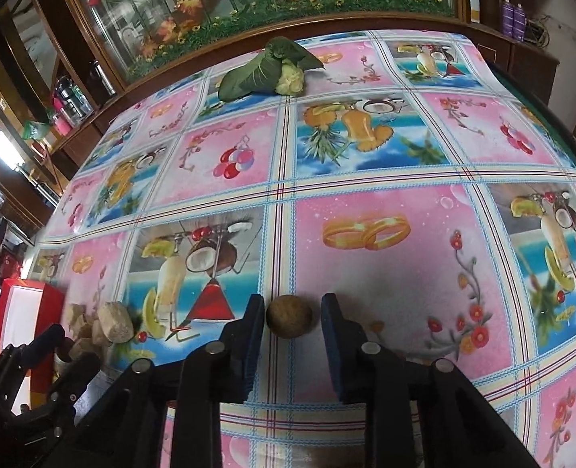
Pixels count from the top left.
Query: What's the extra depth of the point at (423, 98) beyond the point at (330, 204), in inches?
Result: 2
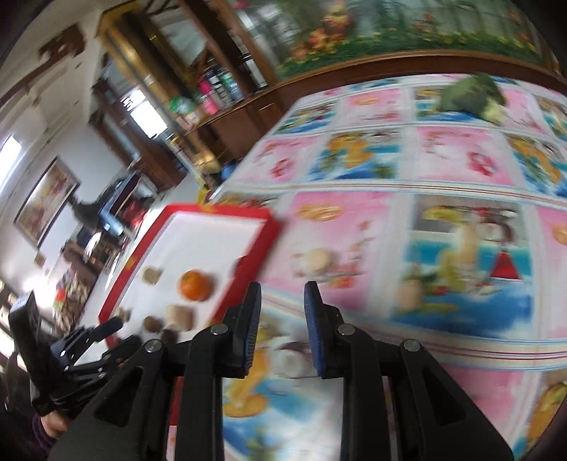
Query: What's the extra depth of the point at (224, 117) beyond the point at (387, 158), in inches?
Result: 45
